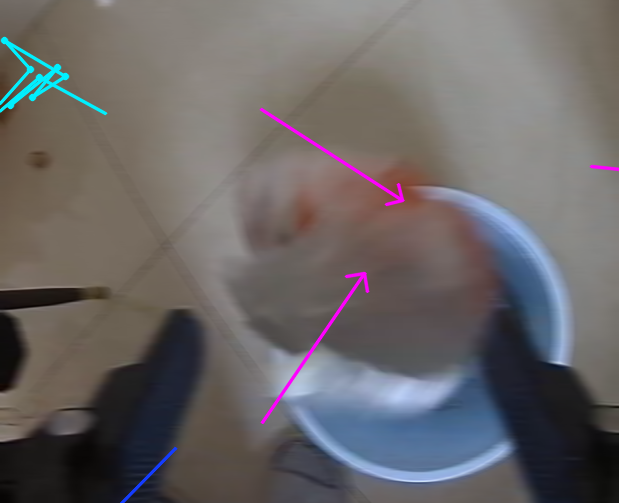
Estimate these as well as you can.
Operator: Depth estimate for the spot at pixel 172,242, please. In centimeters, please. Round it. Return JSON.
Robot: {"estimate_cm": 85}
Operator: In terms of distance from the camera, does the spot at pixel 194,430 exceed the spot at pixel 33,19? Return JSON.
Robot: {"estimate": false}
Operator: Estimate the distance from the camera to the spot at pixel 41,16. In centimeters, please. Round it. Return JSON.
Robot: {"estimate_cm": 111}
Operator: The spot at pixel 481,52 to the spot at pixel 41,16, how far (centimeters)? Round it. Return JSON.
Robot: {"estimate_cm": 107}
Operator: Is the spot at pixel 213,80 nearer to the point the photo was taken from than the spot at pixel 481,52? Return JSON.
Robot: {"estimate": false}
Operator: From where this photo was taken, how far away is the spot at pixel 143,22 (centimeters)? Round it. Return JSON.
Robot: {"estimate_cm": 97}
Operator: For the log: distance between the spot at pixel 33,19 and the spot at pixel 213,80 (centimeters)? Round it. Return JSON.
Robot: {"estimate_cm": 68}
